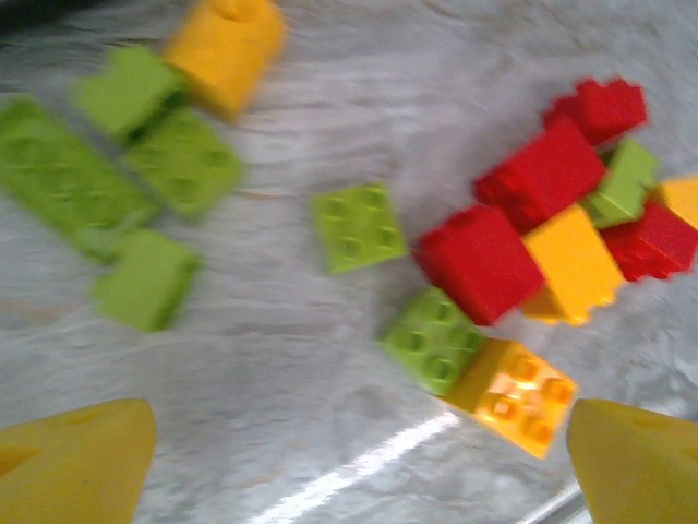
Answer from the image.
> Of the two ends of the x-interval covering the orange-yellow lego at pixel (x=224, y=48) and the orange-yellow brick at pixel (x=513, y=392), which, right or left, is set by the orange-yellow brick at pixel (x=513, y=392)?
right
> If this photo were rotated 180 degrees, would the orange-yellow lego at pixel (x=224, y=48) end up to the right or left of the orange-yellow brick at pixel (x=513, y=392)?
right
